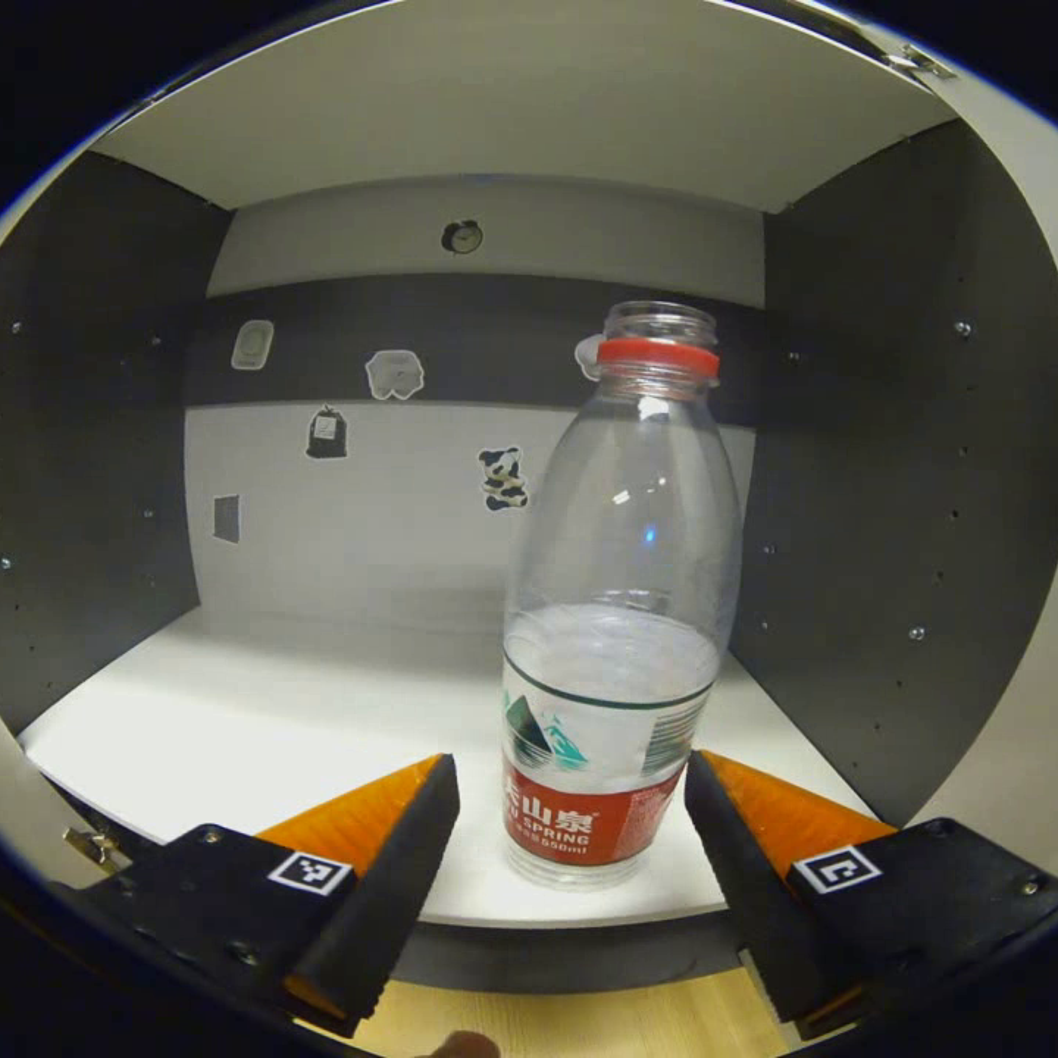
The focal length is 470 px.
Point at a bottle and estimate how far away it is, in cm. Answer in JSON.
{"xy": [628, 548], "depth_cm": 10.4}
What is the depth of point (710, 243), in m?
0.307
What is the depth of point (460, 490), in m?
0.343
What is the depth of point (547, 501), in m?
0.115
